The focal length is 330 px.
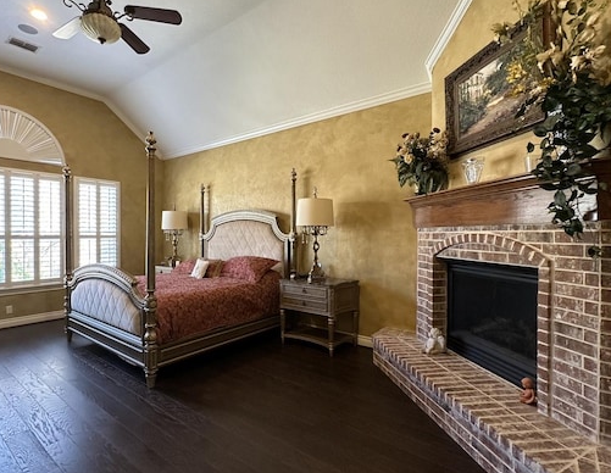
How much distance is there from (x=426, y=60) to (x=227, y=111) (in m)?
2.89

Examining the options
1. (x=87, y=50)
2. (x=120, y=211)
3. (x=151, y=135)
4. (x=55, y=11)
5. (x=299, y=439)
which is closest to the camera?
(x=299, y=439)

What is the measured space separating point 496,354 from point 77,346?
14.3 feet

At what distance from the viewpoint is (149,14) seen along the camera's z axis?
100 inches

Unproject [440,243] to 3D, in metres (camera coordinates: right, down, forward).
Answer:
(1.16, 0.06, 2.98)

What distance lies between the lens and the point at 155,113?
5.66 metres

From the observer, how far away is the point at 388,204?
155 inches

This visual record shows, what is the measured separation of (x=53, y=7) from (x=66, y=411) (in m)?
4.02

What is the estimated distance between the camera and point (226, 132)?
5.46 meters

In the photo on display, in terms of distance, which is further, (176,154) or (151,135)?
(176,154)

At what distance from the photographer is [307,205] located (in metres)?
3.96

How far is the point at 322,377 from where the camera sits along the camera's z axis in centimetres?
315

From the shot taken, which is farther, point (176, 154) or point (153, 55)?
point (176, 154)

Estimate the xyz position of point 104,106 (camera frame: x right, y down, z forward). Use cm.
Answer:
(-361, -231, 566)

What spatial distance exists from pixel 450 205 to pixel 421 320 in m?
1.14

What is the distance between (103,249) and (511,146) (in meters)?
6.03

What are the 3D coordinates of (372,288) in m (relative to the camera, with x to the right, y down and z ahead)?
(0.78, 0.63, 4.05)

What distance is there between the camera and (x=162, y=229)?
20.2ft

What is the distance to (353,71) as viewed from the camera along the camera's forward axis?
12.6ft

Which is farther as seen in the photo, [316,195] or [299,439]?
[316,195]

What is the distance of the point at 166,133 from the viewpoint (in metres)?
6.06

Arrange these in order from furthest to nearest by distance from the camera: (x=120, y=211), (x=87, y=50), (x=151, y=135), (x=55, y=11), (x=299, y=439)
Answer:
1. (x=120, y=211)
2. (x=87, y=50)
3. (x=55, y=11)
4. (x=151, y=135)
5. (x=299, y=439)

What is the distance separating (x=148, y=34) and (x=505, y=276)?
4570 mm
